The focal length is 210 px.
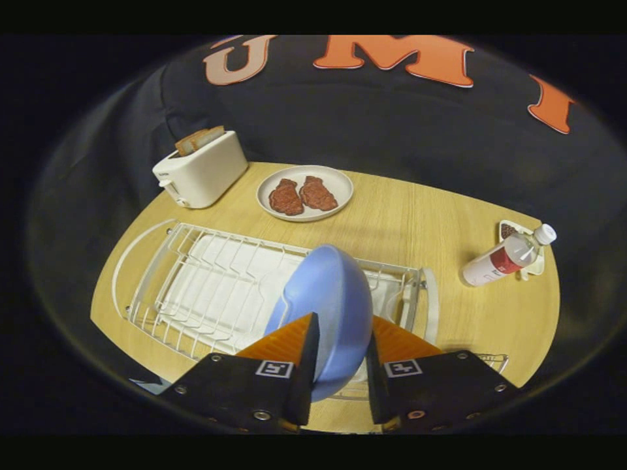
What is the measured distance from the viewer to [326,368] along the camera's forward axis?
86 mm

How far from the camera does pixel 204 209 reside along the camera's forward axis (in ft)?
1.485

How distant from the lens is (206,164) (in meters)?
0.385

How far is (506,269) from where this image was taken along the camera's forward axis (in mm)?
206

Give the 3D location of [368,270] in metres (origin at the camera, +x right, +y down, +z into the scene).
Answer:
(0.085, 0.064, 0.322)

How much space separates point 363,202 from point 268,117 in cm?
36.5

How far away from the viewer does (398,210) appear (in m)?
0.409

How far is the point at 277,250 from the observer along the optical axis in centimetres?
36.2

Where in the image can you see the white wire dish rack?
[203, 287]

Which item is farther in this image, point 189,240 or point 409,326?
point 189,240

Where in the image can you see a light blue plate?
(327, 307)

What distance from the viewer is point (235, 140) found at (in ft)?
1.446

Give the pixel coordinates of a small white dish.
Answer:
(513, 232)

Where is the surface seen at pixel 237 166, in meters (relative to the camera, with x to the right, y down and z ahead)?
(-0.191, -0.193, 0.482)

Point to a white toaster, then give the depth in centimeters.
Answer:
(203, 171), 38.2 centimeters

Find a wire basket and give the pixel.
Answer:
(493,359)

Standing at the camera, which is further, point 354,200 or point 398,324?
point 354,200

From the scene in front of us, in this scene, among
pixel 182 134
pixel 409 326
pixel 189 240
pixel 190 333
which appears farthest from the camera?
pixel 182 134

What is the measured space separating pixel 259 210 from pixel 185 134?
1.738 feet

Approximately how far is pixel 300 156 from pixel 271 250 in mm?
341

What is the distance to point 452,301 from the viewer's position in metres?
0.291

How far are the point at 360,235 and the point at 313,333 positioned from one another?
288 mm
